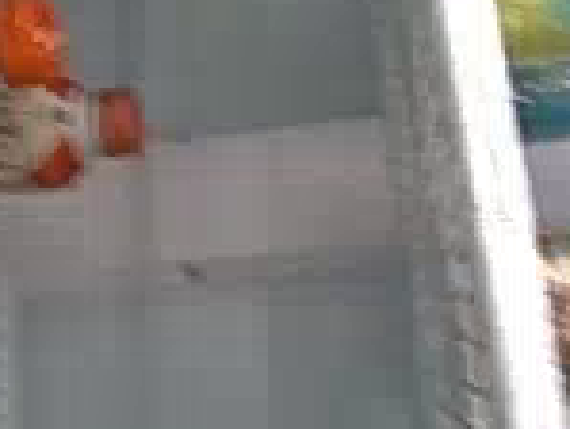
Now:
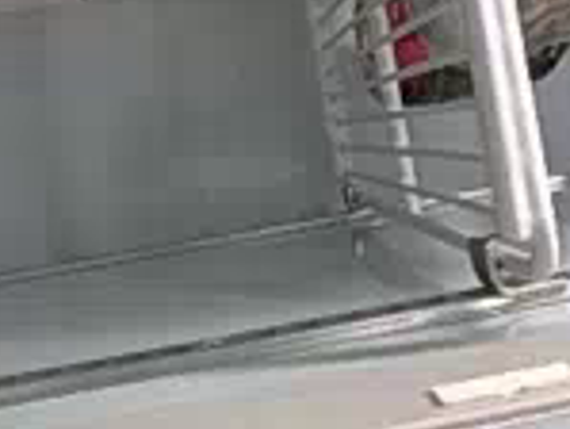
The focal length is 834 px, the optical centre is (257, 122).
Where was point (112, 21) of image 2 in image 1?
[214, 305]
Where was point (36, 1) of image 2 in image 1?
[141, 280]
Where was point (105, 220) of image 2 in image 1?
out of view
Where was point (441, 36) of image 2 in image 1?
hidden
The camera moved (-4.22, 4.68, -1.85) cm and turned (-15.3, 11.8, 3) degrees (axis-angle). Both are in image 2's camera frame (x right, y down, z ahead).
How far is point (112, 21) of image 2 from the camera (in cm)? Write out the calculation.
In image 1: (214, 305)
Lens distortion: small
Without the rotation = (214, 305) rotated by (15.3, -11.8, -3) degrees = (44, 87)
Shift in x = 44 - 112 = -68 px
Pixels from centre = 44 - 257 = -213 px
Depth = (focal length · move right - pixels from centre · move ahead) / shift = (834 · (-4.22) - (-213) · (-1.85)) / (-68) = (-3519.48 - 394.05) / (-68) = -3913.53 / (-68) = 57.6 cm
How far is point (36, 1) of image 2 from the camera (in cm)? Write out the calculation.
In image 1: (141, 280)
Lens distortion: small
Without the rotation = (141, 280) rotated by (15.3, -11.8, -3) degrees = (-36, 68)
Shift in x = -36 - 36 = -72 px
Pixels from centre = -36 - 257 = -293 px
Depth = (focal length · move right - pixels from centre · move ahead) / shift = (834 · (-4.22) - (-293) · (-1.85)) / (-72) = (-3519.48 - 542.05) / (-72) = -4061.53 / (-72) = 56.4 cm
